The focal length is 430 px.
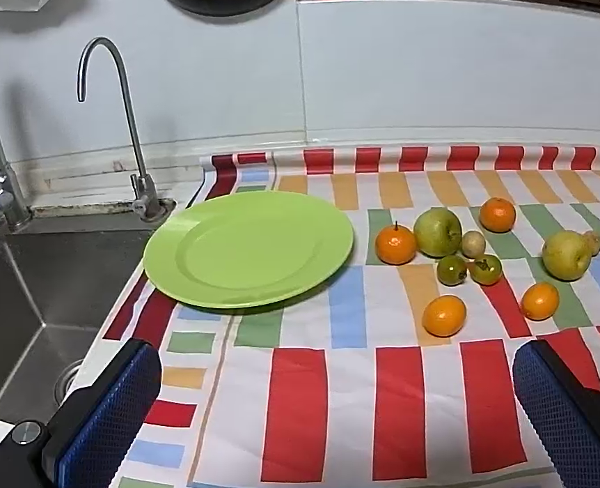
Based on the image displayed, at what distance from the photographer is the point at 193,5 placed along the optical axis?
493 millimetres

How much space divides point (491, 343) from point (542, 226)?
0.692 ft

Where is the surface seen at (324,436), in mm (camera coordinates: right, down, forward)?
(14, 128, 264)

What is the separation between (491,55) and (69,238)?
66.7 centimetres

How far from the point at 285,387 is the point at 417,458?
10.9 centimetres

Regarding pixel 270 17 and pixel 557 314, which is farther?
pixel 270 17

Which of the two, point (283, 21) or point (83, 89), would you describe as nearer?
point (83, 89)

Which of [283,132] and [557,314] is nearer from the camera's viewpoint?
[557,314]

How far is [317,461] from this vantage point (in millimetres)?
248

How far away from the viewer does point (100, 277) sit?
61.0cm

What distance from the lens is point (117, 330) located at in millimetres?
369

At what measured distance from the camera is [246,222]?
1.642 feet

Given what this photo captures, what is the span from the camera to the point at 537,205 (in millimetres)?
487

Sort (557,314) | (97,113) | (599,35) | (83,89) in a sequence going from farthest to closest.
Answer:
1. (97,113)
2. (599,35)
3. (83,89)
4. (557,314)

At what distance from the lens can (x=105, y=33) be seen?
1.752 ft

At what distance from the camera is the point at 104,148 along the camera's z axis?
640 millimetres

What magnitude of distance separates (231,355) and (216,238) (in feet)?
0.58

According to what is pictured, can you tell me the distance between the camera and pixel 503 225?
17.06 inches

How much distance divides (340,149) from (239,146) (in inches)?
5.90

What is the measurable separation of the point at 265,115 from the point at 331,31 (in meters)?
0.15

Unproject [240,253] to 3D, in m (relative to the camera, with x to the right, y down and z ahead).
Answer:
(-0.063, 0.010, 0.446)

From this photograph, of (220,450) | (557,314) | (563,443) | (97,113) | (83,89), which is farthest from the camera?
(97,113)

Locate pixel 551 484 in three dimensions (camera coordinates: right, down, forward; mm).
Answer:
(152, 154, 202)
